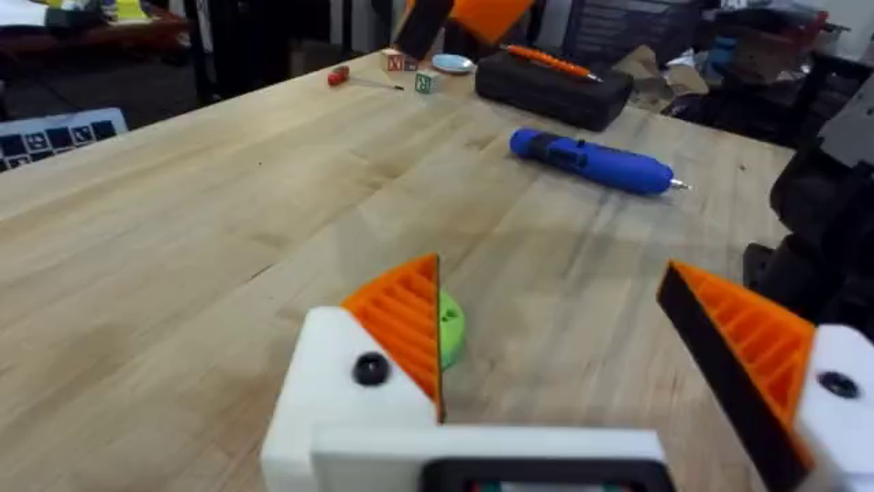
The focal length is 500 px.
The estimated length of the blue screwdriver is 23.6 cm.
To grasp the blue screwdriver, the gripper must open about 4.3 cm.
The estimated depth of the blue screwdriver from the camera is 60.7 cm.
